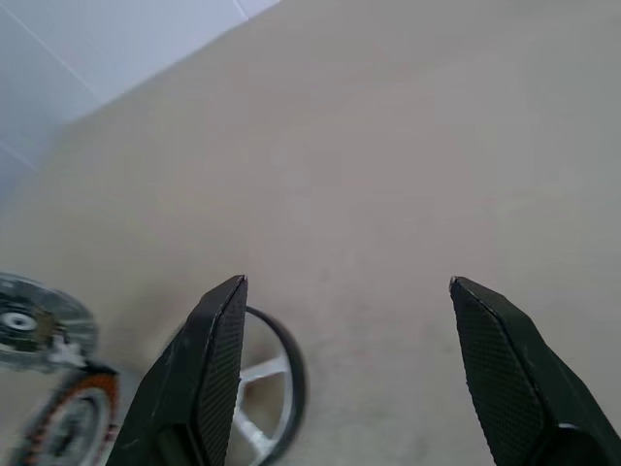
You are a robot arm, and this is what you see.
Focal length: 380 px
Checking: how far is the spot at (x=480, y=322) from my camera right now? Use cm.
8.6 centimetres

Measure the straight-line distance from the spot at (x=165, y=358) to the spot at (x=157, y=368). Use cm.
0.2 centimetres

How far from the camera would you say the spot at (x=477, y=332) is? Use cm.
8.8 centimetres

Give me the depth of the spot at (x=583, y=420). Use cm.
6.1 centimetres

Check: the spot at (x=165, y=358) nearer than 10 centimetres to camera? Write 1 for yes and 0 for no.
1

